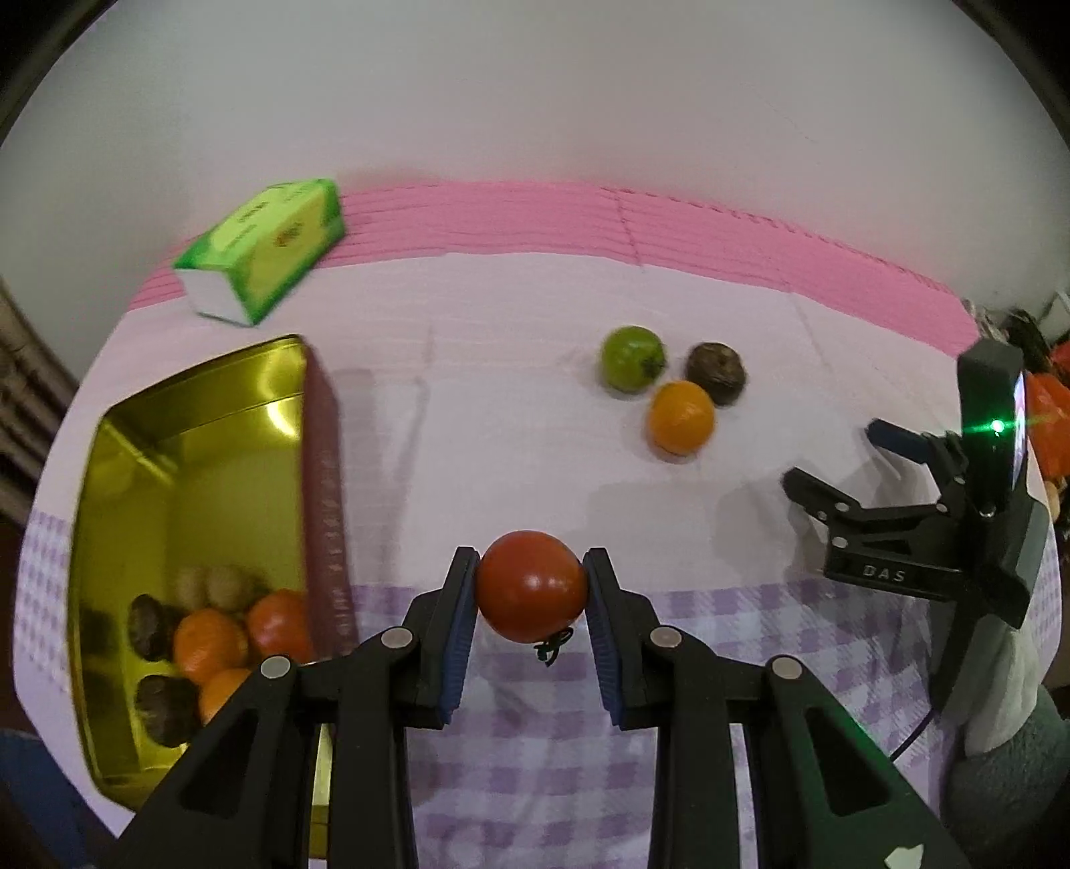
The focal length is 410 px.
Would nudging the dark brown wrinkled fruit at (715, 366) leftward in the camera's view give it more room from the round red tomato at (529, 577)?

no

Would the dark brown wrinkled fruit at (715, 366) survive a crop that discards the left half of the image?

yes

